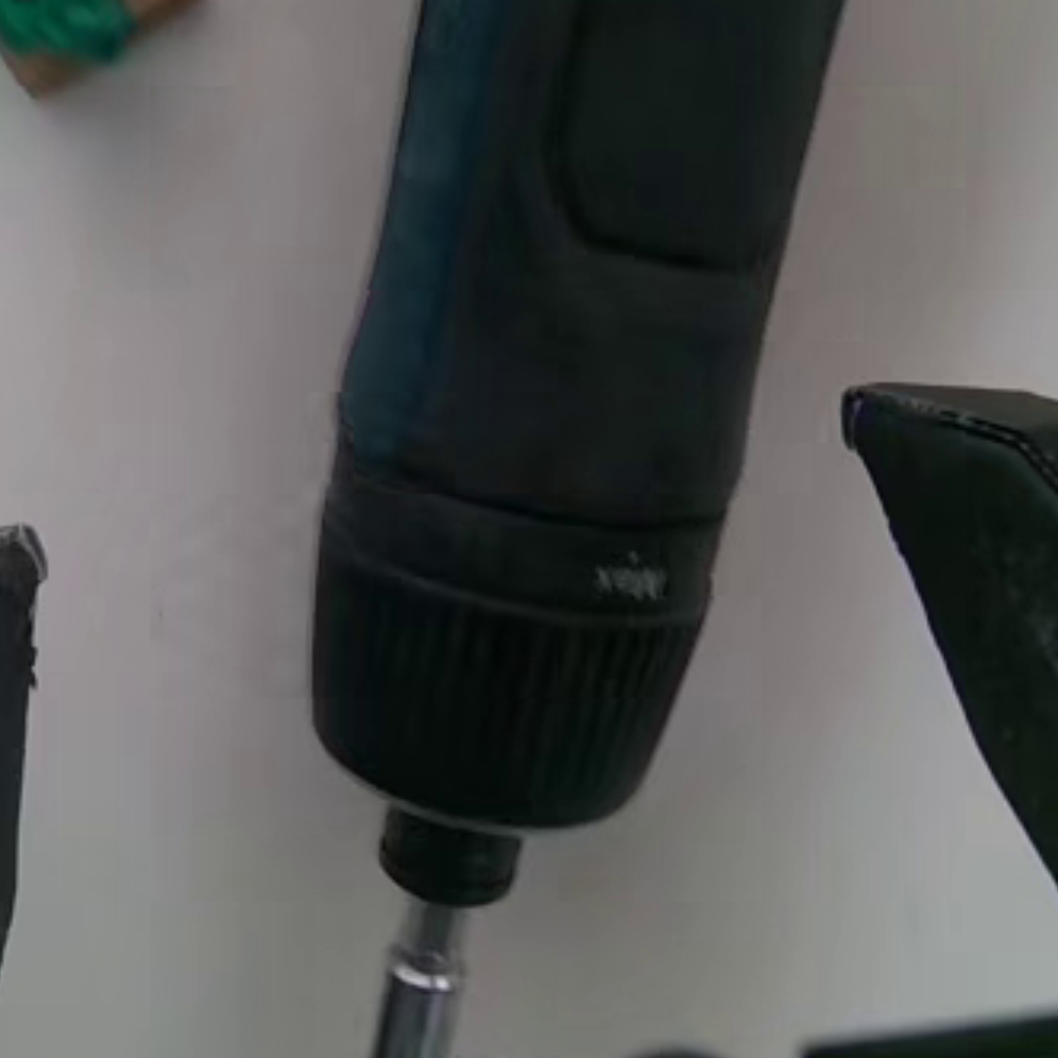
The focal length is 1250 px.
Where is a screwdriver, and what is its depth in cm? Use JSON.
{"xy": [642, 227], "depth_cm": 9.4}
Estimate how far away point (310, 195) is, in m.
0.131
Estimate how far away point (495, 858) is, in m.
0.117
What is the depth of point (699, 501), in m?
0.097
